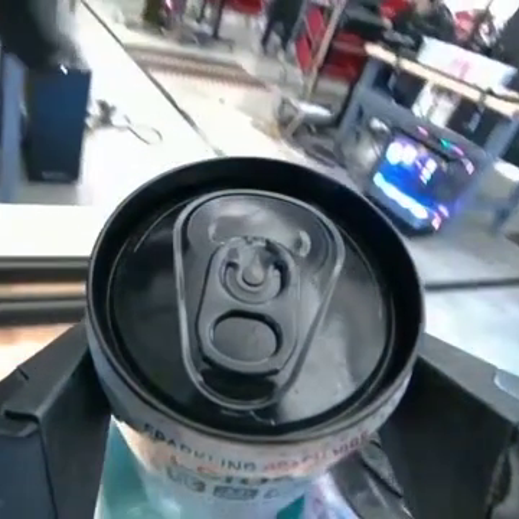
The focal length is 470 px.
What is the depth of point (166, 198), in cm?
9.1
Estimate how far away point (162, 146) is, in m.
2.894
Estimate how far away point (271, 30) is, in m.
4.342
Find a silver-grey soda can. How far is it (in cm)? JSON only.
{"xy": [253, 323], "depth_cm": 7.8}
